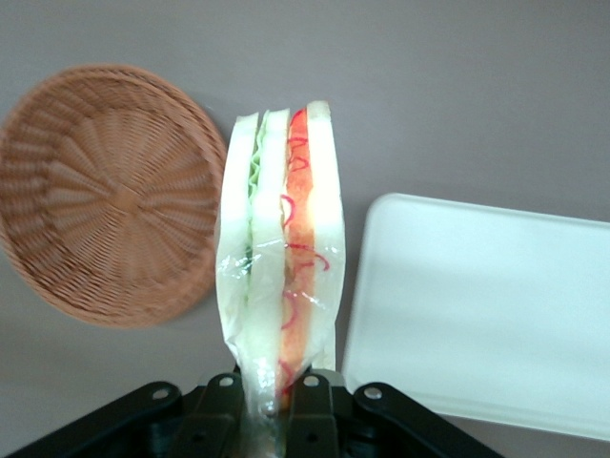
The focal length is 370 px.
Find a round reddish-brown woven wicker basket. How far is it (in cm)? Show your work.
Location: (112, 157)
Endpoints: (96, 324), (120, 66)
Apparent size = sqrt((120 - 96)^2 + (324 - 66)^2) = 259 px
True size ≈ 29.0 cm
Depth = focal length * true size / apparent size = 370 * 29.0 / 259 = 41.4 cm
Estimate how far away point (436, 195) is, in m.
0.438
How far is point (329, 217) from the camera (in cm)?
13.6
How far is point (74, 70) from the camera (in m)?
0.391
